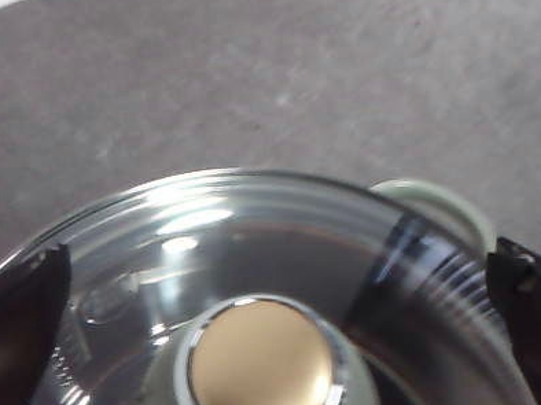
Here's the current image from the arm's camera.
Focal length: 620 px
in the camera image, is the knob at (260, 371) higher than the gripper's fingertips No.
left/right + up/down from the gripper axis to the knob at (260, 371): Move the gripper 6 mm left and 51 mm down.
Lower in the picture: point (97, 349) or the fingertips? In the picture, point (97, 349) appears lower than the fingertips.
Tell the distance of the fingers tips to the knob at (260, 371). I estimate 58 mm.
